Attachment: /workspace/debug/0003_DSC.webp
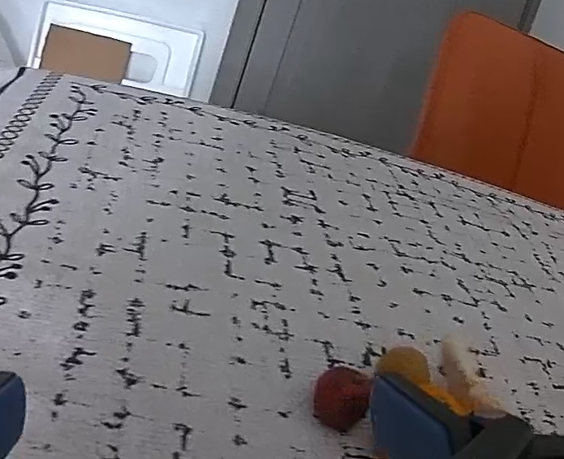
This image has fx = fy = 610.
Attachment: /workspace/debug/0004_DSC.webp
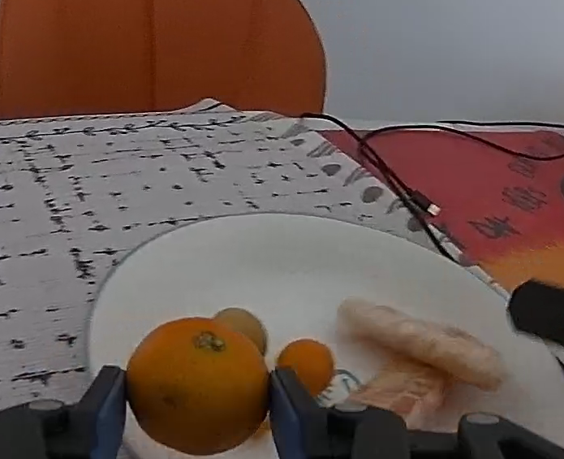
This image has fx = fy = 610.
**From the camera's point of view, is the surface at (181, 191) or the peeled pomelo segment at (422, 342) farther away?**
surface at (181, 191)

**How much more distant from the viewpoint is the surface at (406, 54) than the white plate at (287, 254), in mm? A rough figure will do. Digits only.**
784

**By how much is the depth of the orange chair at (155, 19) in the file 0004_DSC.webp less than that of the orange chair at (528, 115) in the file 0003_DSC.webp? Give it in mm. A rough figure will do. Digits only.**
116

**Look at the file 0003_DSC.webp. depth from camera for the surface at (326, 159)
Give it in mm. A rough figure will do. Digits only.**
491

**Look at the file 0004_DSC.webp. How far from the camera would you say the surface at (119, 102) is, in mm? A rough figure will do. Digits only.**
721

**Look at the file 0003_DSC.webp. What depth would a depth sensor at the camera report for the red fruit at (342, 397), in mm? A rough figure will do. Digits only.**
232

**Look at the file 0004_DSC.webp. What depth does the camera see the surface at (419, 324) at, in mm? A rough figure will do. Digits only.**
275

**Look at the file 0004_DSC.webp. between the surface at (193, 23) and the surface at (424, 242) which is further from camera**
surface at (193, 23)

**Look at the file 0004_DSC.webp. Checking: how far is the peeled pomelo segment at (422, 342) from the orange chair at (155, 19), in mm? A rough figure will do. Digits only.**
632

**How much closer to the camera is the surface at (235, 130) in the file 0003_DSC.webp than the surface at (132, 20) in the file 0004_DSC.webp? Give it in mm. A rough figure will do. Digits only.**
248

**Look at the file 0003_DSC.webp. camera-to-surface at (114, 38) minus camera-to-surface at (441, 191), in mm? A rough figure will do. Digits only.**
1057

